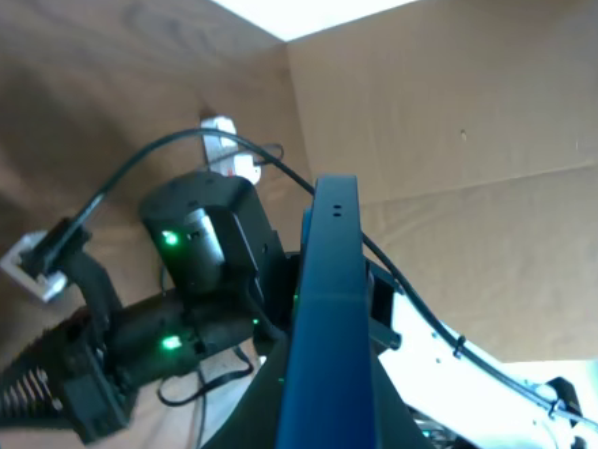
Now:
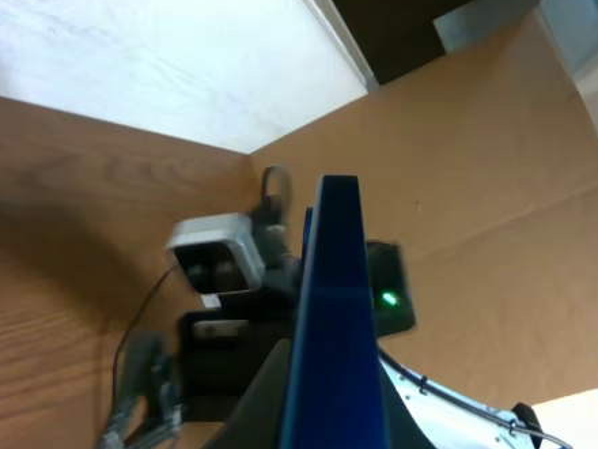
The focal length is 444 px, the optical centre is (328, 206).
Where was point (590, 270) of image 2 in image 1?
out of view
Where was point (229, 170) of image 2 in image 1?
[262, 53]
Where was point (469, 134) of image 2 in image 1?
[542, 63]
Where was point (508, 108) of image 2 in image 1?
[596, 41]
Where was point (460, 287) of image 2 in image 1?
[486, 230]
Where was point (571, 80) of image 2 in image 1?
out of view
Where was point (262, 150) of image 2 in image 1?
[303, 39]
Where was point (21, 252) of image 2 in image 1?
[9, 83]
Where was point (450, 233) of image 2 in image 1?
[491, 171]
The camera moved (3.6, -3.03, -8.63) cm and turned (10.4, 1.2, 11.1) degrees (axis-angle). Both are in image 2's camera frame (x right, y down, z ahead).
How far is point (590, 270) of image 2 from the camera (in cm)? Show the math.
Same point in image 1: out of view, so can't triangulate
Depth by eye ≈ 93.5 cm
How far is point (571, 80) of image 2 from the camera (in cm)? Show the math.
Same point in image 1: out of view, so can't triangulate
Depth by eye ≈ 93.5 cm
